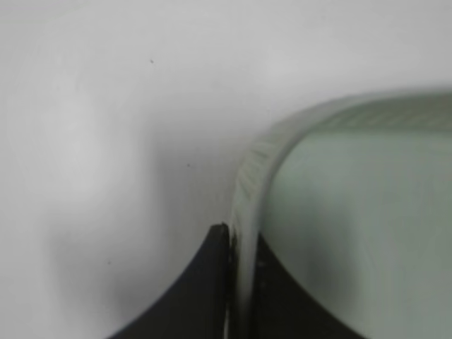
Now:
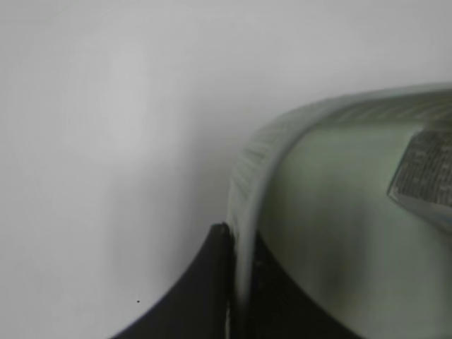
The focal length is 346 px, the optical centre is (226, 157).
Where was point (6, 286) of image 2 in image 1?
out of view
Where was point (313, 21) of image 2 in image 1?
[280, 51]
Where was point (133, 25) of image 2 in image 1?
[43, 91]
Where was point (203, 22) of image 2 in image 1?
[139, 74]
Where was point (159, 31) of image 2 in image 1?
[81, 93]
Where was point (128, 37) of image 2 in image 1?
[39, 108]
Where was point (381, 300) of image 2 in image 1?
out of view
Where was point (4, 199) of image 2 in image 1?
out of view
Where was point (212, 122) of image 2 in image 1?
[171, 198]
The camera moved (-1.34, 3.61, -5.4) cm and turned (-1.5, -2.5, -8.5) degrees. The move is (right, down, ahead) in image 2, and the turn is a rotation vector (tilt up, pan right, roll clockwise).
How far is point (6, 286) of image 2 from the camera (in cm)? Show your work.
In image 1: out of view, so can't triangulate
Depth ≈ 22.7 cm
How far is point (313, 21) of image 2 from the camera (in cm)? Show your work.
In image 1: (280, 51)
Lens distortion: small
Corrected for the turn = (280, 51) rotated by (1.5, 2.5, 8.5) degrees = (312, 51)
Disparity in y = 51 − 21 = 30 px
Pixels from centre = 51 − 157 = -106 px
Depth = (focal length × move down − pixels from centre × move ahead) ÷ disparity = (346 × 3.61 − (-106) × (-5.4)) ÷ 30 = (1249.06 − 572.4) ÷ 30 = 676.66 ÷ 30 = 22.6 cm
